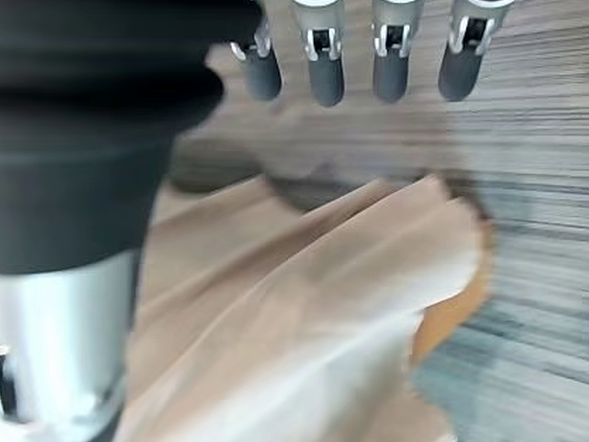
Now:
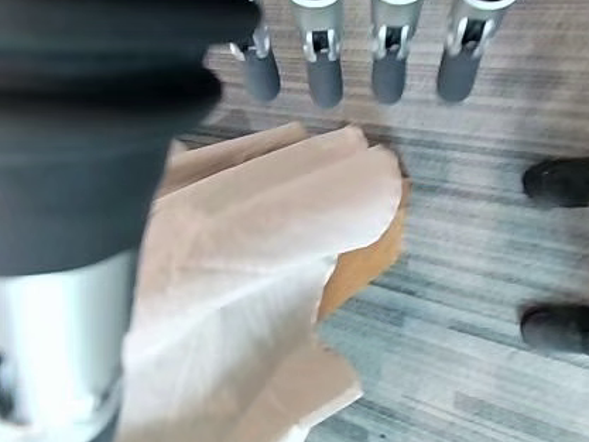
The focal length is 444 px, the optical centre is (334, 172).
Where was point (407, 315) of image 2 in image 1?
[499, 357]
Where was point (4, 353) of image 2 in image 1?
on the gripper
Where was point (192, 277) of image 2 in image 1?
[302, 339]
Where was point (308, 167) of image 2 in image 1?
[392, 226]
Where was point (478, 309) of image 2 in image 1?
[573, 351]
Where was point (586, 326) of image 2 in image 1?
out of view
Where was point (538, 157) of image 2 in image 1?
out of view
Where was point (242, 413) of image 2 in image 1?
out of view
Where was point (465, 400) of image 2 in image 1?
out of view
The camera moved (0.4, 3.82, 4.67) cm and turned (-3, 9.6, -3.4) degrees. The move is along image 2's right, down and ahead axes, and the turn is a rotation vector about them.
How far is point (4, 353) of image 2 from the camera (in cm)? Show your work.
Same point in image 1: it moves with the camera, so can't triangulate
Depth by eye ≈ 7.6 cm
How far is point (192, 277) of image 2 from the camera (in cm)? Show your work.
Same point in image 1: (302, 339)
Lens distortion: small
With the camera's turn undone = (302, 339) rotated by (3, -9.6, 3.4) degrees = (218, 313)
Shift in y = 313 - 277 = 36 px
Pixels from centre = 313 - 172 = 141 px
Depth = (focal length × move down - pixels from centre × move ahead) / shift = (444 × 3.82 - 141 × 4.67) / 36 = (1696.08 - 658.47) / 36 = 1037.61 / 36 = 28.8 cm
